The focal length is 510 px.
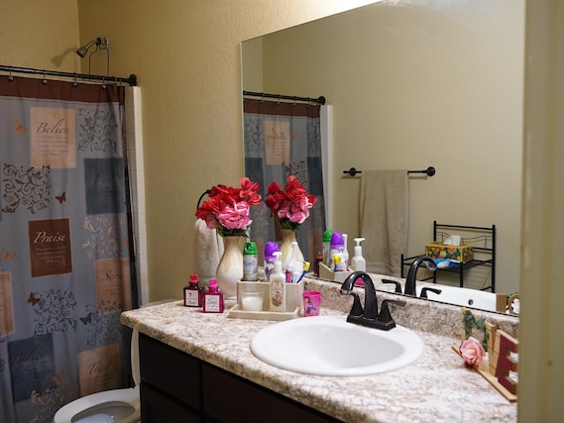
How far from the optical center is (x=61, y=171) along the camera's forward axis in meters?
2.35

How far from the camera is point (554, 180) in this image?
55 cm

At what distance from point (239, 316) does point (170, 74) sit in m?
1.31

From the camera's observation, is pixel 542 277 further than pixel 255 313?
No

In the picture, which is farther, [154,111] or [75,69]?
[75,69]

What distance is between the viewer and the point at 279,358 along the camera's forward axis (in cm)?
125

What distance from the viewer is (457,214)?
4.83 ft

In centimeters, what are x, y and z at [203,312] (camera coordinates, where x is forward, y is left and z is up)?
(171, 26, -34)

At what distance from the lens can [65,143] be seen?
2.37 m

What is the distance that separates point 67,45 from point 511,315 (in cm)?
289

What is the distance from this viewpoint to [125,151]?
8.58 feet

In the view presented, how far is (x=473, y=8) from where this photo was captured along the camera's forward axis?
4.58 feet

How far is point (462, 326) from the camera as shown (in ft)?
4.39

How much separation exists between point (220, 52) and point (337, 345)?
1.31m

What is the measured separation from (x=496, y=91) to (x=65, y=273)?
1.96 metres

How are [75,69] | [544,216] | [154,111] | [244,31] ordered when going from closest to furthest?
1. [544,216]
2. [244,31]
3. [154,111]
4. [75,69]

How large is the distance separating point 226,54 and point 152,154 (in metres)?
0.72

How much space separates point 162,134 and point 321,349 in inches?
57.3

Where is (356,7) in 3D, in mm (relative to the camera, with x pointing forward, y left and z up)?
(1660, -241, 663)

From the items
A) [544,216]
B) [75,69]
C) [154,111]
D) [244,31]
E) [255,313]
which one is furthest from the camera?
[75,69]

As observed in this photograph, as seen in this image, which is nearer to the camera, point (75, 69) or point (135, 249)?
point (135, 249)

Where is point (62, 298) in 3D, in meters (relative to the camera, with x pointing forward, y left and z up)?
(2.36, 1.01, -0.40)

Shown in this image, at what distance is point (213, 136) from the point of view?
222 centimetres
